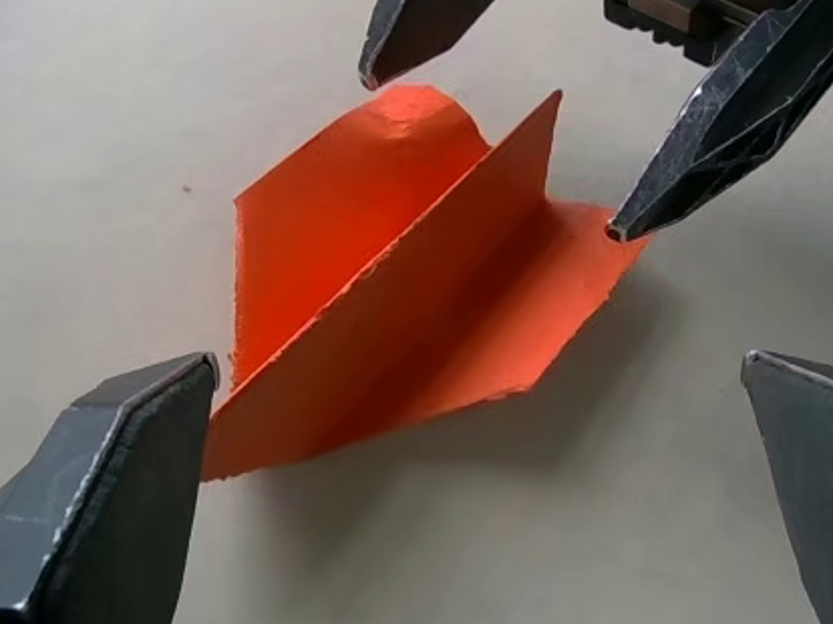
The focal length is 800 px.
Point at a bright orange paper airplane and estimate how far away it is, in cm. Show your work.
Location: (415, 280)
Edges: (347, 116), (439, 414)
Size in the image = sqrt((439 - 347)^2 + (414 - 116)^2) = 312 px
Actual size ≈ 7.4 cm
Distance = focal length * actual size / size in the image = 800 * 7.4 / 312 = 19.0 cm
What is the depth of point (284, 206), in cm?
18.3
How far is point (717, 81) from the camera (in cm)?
14.4
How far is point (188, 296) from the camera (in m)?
0.189
